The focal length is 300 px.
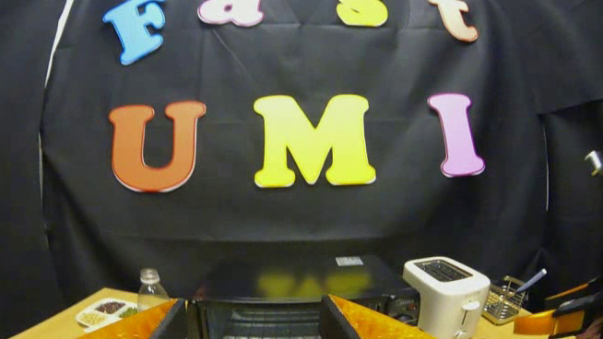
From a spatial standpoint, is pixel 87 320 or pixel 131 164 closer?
pixel 87 320

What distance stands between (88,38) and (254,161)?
77.9cm

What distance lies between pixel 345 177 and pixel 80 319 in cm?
77.8

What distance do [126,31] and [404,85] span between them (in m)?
0.917

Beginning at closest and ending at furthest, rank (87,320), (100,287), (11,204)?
(87,320), (11,204), (100,287)

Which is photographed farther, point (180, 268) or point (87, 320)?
point (180, 268)

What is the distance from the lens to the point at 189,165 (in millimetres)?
763

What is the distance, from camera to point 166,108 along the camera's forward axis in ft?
2.496

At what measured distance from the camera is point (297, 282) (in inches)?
15.62

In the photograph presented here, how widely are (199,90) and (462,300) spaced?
2.762ft

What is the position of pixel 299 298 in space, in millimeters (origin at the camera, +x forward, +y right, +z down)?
(341, 2, 184)

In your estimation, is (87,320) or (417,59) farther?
(417,59)

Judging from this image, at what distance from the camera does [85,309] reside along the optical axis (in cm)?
45.6

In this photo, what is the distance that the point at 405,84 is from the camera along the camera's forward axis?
2.741ft

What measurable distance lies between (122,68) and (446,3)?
3.799ft

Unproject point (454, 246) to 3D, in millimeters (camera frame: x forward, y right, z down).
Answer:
(774, 466, 253)

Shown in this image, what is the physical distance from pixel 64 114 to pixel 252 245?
0.754 metres

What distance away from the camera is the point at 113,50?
0.751 meters

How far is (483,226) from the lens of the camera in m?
0.777

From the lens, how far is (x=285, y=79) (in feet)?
2.681

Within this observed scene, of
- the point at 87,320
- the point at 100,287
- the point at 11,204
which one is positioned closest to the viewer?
the point at 87,320

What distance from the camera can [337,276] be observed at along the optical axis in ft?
1.374

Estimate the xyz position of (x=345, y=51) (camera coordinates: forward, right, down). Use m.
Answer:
(0.843, 0.146, -0.414)
